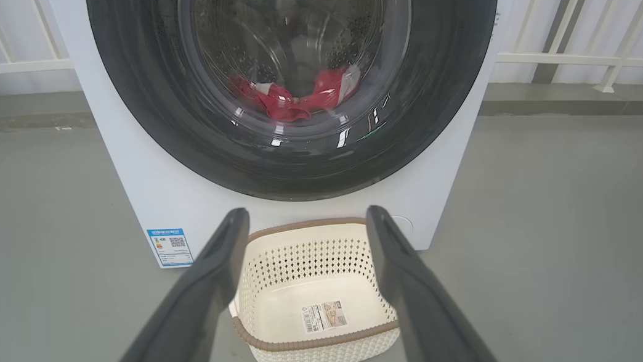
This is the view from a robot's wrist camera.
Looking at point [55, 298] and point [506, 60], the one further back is point [506, 60].
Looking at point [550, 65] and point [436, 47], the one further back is point [550, 65].
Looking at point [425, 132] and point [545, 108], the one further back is point [545, 108].
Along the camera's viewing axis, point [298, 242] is 608 millimeters out.
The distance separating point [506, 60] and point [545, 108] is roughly 296 millimeters.
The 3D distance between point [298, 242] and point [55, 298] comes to 529 millimeters.
